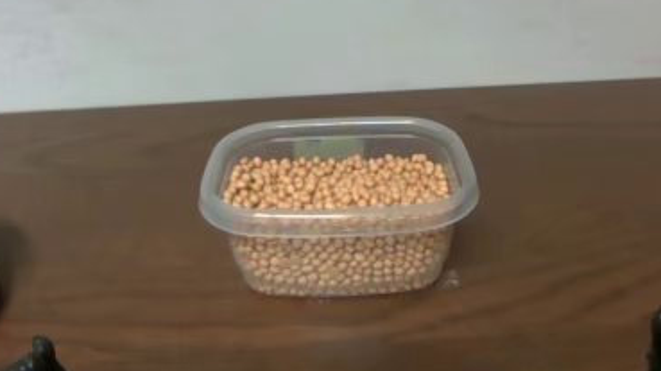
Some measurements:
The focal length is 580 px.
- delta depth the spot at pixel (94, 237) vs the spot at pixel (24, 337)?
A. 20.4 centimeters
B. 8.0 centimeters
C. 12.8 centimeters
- B. 8.0 centimeters
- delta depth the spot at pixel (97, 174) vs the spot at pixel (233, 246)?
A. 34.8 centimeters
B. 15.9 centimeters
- B. 15.9 centimeters
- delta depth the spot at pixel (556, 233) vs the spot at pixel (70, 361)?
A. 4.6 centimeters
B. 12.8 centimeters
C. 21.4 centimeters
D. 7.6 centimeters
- D. 7.6 centimeters
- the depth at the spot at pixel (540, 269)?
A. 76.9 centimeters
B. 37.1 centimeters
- B. 37.1 centimeters
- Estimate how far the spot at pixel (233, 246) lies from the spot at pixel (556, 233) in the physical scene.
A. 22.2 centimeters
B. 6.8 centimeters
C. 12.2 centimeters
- A. 22.2 centimeters
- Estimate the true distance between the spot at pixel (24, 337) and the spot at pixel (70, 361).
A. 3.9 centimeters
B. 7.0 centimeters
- A. 3.9 centimeters
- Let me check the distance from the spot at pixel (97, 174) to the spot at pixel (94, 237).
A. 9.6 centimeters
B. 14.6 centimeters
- A. 9.6 centimeters
